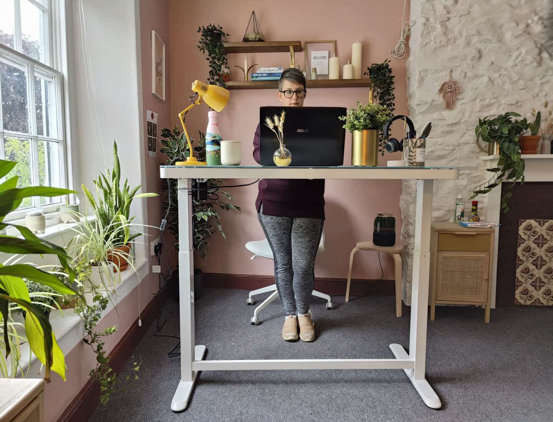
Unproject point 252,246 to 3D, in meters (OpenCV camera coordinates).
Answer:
(-0.18, 0.26, 2.68)

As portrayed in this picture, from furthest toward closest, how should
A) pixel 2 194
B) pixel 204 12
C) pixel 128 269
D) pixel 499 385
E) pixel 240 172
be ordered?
pixel 204 12 > pixel 128 269 > pixel 499 385 > pixel 240 172 > pixel 2 194

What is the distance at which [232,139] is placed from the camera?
3.17 meters

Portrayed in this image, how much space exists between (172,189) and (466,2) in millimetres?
2530

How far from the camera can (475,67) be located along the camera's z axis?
2.70m

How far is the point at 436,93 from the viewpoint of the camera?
107 inches

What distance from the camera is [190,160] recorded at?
5.40 ft

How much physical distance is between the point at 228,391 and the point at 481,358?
4.59 ft

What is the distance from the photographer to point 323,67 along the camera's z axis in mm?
2932

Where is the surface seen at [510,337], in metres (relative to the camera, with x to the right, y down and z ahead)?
(1.46, 0.79, 2.30)

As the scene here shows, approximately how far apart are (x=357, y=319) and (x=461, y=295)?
735 mm

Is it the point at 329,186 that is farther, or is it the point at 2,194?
the point at 329,186

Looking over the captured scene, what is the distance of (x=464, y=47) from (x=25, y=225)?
299 cm

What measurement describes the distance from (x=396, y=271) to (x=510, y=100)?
152cm

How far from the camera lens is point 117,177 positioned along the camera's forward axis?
208 cm

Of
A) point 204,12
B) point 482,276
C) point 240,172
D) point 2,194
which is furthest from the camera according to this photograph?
point 204,12

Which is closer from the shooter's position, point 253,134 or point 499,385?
point 499,385

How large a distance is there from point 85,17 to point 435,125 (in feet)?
8.16

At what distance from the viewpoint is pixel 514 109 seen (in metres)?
2.71

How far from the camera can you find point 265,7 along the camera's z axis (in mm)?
2992

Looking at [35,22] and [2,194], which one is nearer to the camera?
[2,194]

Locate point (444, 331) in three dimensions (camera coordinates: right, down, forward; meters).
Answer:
(1.09, 0.78, 2.38)

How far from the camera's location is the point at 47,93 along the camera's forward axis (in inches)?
82.2
